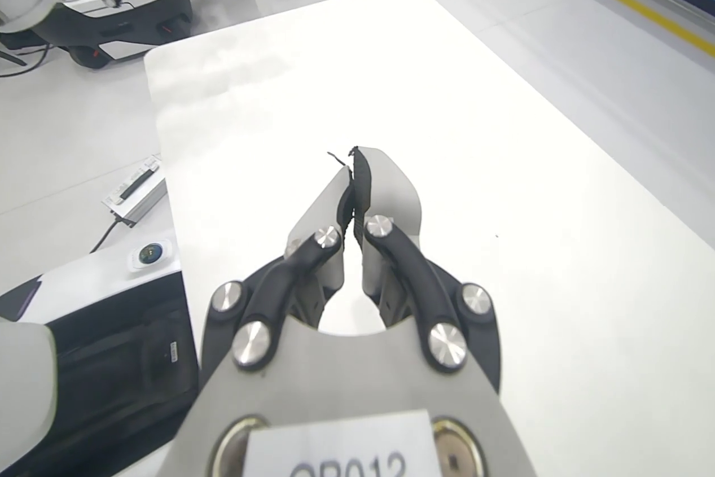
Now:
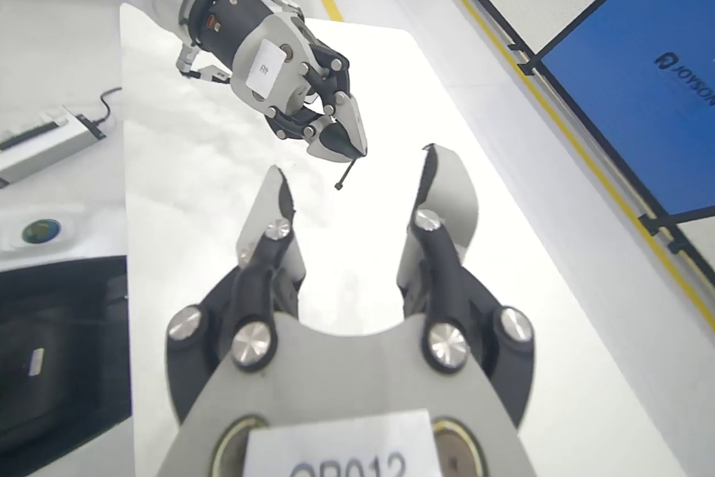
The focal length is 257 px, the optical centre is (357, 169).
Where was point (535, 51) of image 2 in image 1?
out of view
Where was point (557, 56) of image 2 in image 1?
out of view
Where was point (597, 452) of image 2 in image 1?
out of view
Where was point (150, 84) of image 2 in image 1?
[174, 115]
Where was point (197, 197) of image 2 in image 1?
[224, 202]
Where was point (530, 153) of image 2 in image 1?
[621, 70]
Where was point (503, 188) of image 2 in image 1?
[560, 119]
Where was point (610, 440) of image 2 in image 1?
out of view
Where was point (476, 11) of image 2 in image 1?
out of view
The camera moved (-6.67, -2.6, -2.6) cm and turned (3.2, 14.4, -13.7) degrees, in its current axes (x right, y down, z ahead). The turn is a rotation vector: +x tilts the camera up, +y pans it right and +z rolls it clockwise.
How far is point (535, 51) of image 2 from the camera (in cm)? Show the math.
In image 1: out of view, so can't triangulate
Depth by eye ≈ 207.2 cm
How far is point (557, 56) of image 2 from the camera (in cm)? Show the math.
In image 1: out of view, so can't triangulate
Depth by eye ≈ 194.7 cm
